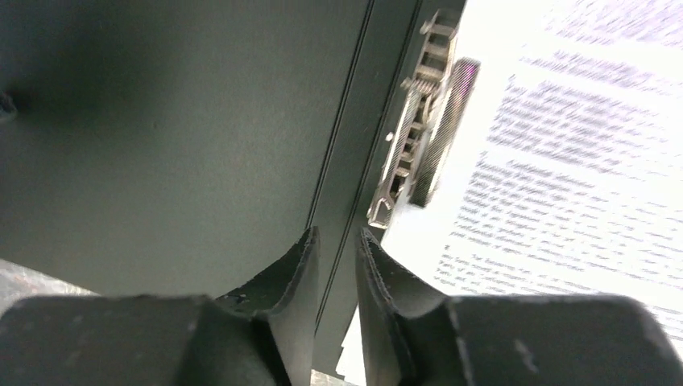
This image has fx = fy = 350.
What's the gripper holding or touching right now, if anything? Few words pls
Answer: nothing clearly held
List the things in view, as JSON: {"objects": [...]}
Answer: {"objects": ["dark folder or binder", "metal clip", "printed paper", "black gripper fingers"]}
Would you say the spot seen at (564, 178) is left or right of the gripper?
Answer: Right.
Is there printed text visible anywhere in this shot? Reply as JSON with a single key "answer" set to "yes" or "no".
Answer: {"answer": "yes"}
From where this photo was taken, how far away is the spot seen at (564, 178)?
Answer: 156 millimetres.
